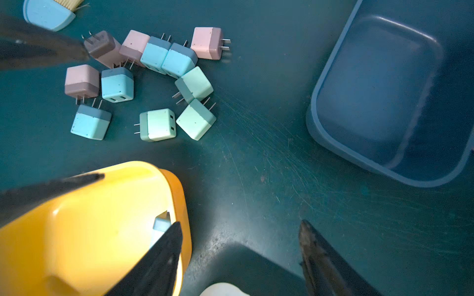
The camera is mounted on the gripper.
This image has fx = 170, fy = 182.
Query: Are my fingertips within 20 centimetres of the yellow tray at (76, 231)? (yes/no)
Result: no
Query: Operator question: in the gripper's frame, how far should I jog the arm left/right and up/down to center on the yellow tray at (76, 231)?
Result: left by 24.7 centimetres, down by 14.2 centimetres
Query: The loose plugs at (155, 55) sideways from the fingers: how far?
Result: left by 13.5 centimetres
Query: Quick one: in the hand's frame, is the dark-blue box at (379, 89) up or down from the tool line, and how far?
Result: up by 3.9 centimetres
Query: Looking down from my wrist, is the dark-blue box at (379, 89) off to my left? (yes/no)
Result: no
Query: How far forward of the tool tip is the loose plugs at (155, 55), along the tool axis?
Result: 23.8 centimetres
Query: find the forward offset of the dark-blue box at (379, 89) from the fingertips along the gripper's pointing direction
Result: 20.0 centimetres
